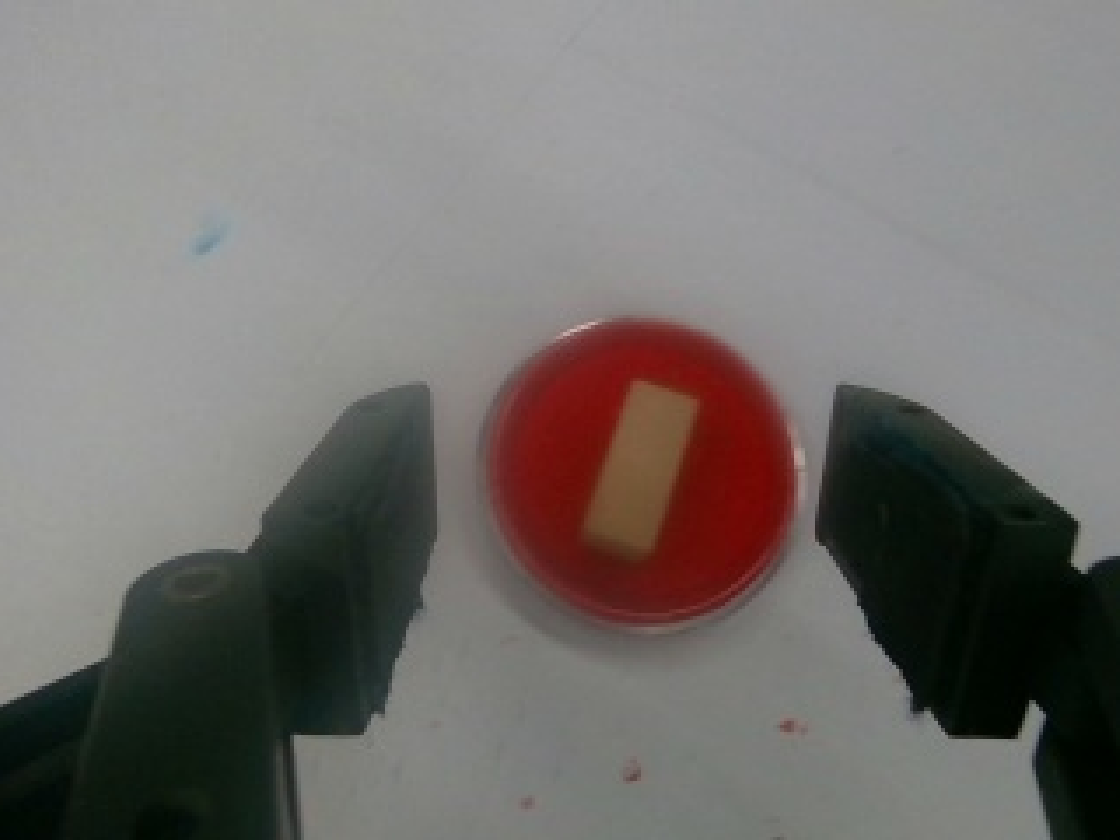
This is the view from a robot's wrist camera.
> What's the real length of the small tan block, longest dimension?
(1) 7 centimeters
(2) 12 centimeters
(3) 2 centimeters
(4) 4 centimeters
4
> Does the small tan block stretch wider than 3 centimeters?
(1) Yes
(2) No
2
